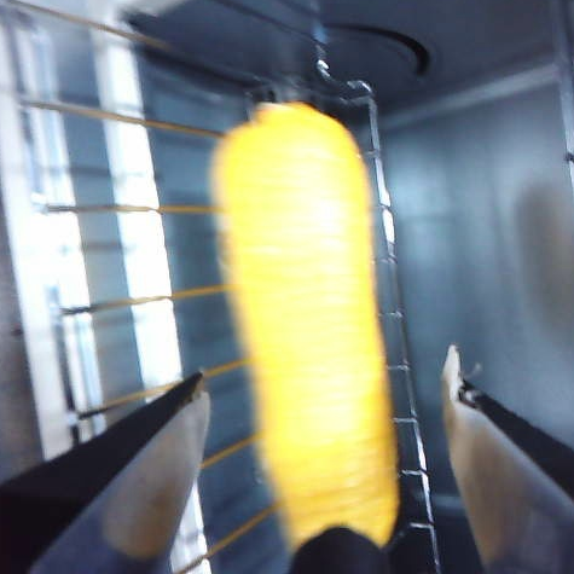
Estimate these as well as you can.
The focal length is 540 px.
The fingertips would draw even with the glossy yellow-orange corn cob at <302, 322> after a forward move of 0.5 in.
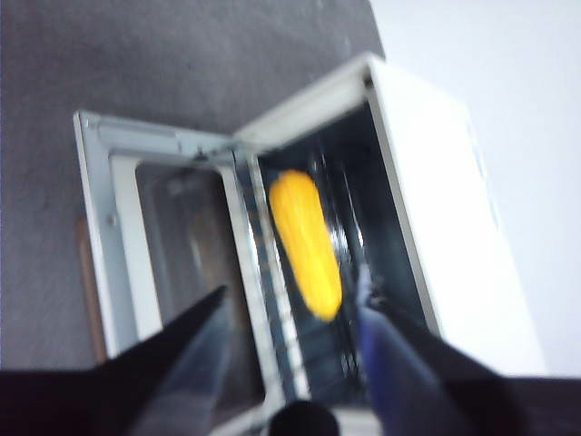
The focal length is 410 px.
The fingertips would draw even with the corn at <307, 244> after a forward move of 8.2 in.
